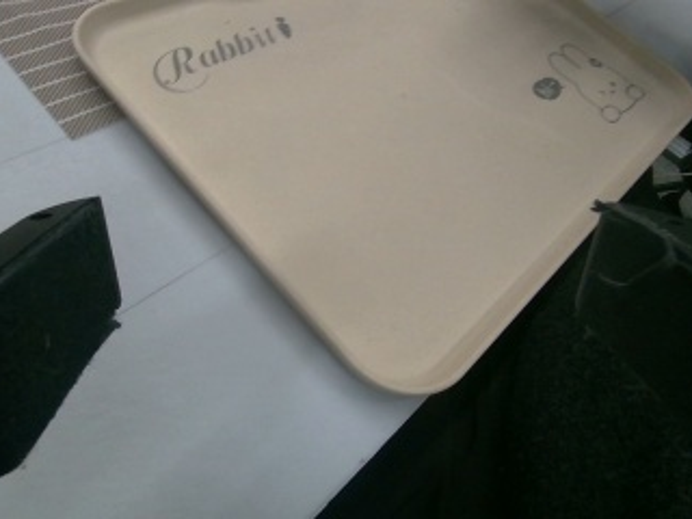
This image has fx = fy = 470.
Camera distance of the surface at 405,455 in centimetres? Return JSON.
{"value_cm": 19.0}
I'd like to know which is nearer the camera: the surface at 381,349 or the surface at 137,70. Return JSON.
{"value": "surface at 381,349"}
Checking: how far is the surface at 349,427 from my camera right now in centimetres? Return JSON.
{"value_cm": 18.8}
How far off is the surface at 236,318 from whoever took this picture in centimetres? Return JSON.
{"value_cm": 19.6}
Between the surface at 29,94 and the surface at 349,427, how far is it in centimetres? Return JSON.
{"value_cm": 22.0}
Is the surface at 267,243 less than 50 centimeters from the camera? Return JSON.
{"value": true}
Less than 10 centimeters from the camera: is that where the surface at 29,94 is? Return JSON.
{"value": false}
